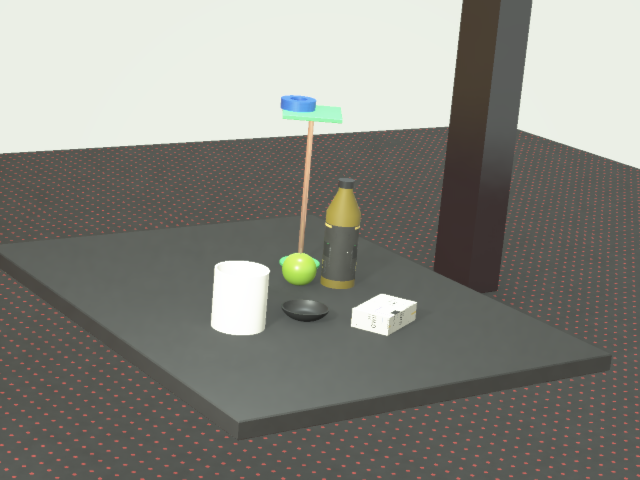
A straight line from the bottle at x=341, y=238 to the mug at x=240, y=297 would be 1.1 ft long.
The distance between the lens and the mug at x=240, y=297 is 8.2 ft.
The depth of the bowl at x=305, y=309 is 8.7 ft.
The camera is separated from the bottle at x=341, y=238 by 9.1 ft.
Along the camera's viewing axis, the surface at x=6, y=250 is 9.3 ft out.
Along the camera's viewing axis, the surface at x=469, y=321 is 8.8 ft out.
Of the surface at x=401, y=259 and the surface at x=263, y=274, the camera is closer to the surface at x=263, y=274.
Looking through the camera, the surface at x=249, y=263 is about 8.4 ft away.
